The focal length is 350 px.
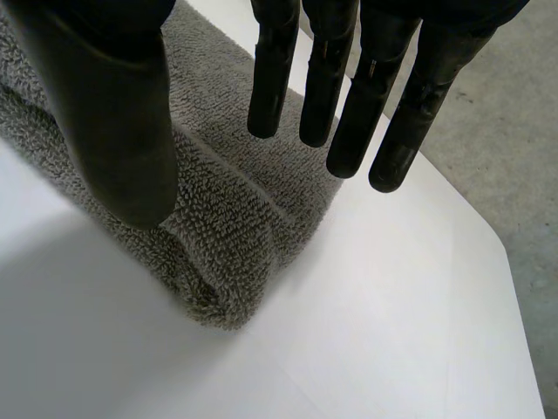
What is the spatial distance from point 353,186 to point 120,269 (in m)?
0.236

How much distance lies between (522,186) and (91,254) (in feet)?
2.116

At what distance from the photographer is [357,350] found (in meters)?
0.199

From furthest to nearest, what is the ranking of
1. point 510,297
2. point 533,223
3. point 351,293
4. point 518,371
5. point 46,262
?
point 533,223 > point 510,297 > point 518,371 > point 351,293 > point 46,262

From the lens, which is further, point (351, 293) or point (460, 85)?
point (460, 85)

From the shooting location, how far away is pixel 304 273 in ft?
0.689

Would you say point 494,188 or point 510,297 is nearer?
point 510,297

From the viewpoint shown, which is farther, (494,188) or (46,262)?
(494,188)

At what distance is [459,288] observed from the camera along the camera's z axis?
0.339 meters

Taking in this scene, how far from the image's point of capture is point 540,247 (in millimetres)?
584

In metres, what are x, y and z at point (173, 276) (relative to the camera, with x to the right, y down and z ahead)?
(-0.043, 0.029, 0.145)

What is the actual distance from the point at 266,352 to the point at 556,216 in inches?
24.13

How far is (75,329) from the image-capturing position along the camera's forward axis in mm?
116

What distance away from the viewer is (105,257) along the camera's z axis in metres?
0.136

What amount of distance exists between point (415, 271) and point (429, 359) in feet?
0.255

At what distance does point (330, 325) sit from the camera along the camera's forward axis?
198mm

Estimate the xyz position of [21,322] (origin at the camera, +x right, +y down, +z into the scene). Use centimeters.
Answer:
(-8.1, 3.7, 10.8)

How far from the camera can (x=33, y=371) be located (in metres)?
0.104

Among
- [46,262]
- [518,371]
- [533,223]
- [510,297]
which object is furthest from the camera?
[533,223]

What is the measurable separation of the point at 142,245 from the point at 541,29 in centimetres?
61.0

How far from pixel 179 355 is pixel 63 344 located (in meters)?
0.040

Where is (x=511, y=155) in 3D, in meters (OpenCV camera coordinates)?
(0.383, -0.083, 0.554)

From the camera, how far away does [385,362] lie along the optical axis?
0.207 m
